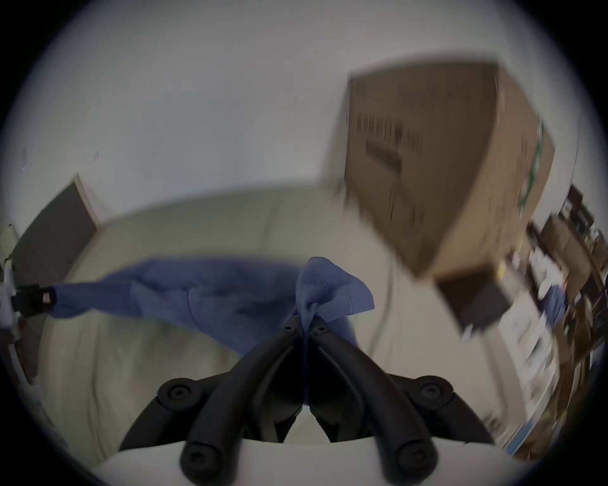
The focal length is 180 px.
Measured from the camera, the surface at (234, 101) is 0.50 m away.
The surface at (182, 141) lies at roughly 0.55 m from the camera.
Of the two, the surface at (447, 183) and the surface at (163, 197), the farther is the surface at (163, 197).
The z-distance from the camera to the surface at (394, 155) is 0.38 m.
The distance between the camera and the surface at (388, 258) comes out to 0.37 m.
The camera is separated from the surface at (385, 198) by 0.46 m.
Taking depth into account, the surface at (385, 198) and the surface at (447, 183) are 0.23 m apart.
